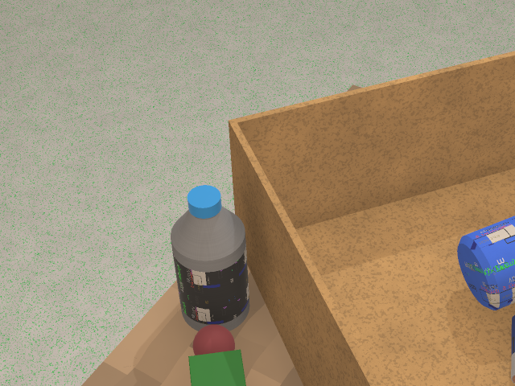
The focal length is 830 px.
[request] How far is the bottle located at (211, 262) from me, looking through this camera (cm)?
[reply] 75.2 cm
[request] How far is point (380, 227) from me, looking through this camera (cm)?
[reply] 91.8 cm
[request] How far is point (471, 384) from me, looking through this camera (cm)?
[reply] 76.7 cm
